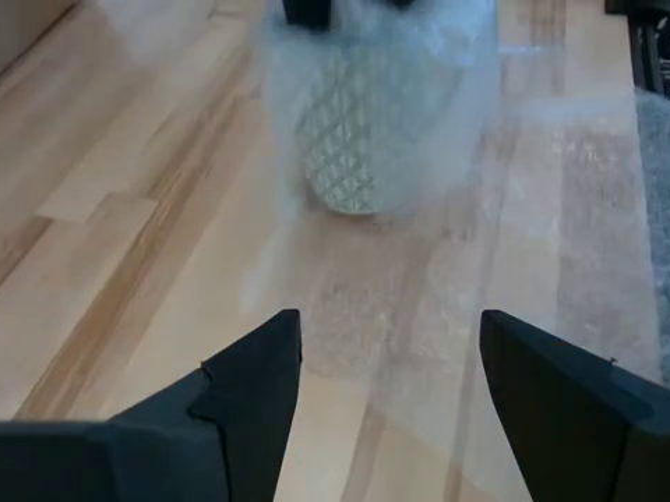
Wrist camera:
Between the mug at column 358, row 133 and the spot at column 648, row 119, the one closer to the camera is the mug at column 358, row 133.
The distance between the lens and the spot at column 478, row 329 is 24.4 cm.
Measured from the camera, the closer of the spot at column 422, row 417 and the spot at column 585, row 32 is the spot at column 422, row 417.
